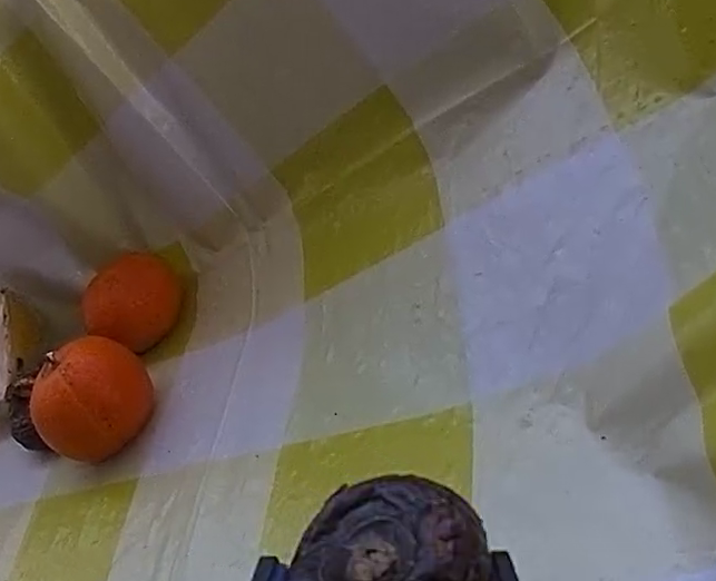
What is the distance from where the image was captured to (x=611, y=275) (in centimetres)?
15.5

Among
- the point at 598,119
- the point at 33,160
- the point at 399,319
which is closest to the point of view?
the point at 598,119

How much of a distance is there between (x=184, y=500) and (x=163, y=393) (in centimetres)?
5.9

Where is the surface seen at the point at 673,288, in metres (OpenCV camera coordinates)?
(0.068, -0.002, 0.138)

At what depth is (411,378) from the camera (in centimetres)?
18.4

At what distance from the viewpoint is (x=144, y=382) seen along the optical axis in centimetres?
22.8

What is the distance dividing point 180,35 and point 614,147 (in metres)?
0.15

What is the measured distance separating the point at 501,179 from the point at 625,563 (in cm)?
11.4

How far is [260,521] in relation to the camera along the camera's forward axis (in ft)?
0.57

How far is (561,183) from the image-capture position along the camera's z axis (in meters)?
0.18

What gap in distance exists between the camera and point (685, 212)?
0.14 metres

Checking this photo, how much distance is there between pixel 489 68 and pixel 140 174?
14.2 centimetres

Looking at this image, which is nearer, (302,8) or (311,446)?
(311,446)

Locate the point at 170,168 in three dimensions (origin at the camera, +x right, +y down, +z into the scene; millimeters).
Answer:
(-72, -49, 259)

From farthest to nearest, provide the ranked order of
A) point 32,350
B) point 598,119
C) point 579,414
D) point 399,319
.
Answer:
point 32,350 > point 399,319 > point 598,119 > point 579,414

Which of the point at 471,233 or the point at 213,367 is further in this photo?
the point at 213,367

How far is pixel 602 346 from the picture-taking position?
15.0 cm

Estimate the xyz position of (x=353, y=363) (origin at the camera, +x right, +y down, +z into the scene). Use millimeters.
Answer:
(-1, 21, 200)

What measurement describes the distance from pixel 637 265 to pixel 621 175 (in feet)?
0.09

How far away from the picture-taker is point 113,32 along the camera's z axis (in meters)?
0.23

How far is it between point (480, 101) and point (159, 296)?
0.14 metres

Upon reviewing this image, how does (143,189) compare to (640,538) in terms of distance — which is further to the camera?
(143,189)

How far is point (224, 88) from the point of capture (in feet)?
0.78
